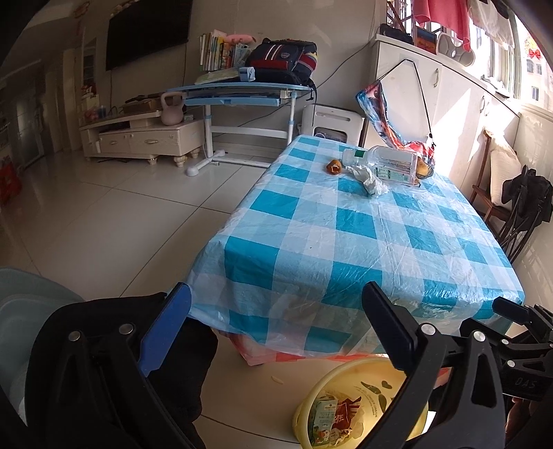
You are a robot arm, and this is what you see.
Question: What's the depth to the spot at x=432, y=116? Give it in mm.
Answer: around 864 millimetres

Question: I want to know how far the spot at x=183, y=92 is from the camera. Give it in mm.
Answer: around 980 millimetres

Question: At what distance from the camera does the spot at x=280, y=140 appear? Give it in mm.
Answer: around 1460 millimetres

Question: The spot at x=385, y=66 or the spot at x=314, y=184: which one is nearer the camera?
Answer: the spot at x=314, y=184

